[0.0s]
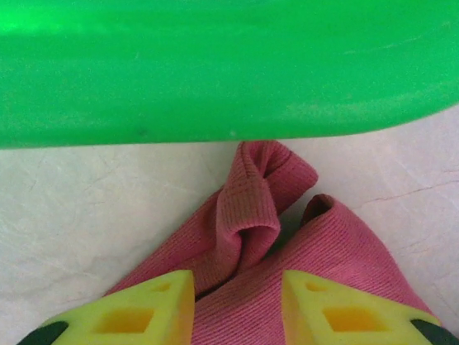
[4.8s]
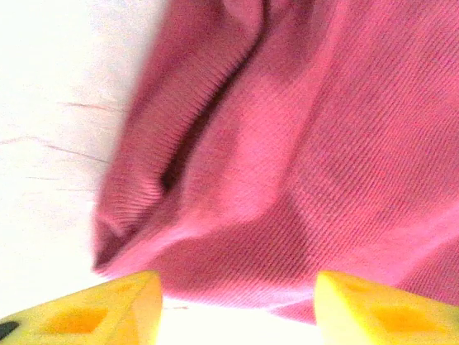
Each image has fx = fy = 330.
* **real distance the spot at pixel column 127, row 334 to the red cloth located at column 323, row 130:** 8.6 centimeters
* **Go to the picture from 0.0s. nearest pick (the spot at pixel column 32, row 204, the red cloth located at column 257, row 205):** the red cloth located at column 257, row 205
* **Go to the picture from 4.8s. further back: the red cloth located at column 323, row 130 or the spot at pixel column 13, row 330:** the red cloth located at column 323, row 130
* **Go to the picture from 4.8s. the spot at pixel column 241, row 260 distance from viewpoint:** 12.2 centimeters
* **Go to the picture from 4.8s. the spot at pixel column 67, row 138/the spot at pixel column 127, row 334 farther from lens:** the spot at pixel column 67, row 138
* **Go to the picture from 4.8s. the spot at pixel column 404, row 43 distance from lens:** 10.6 centimeters
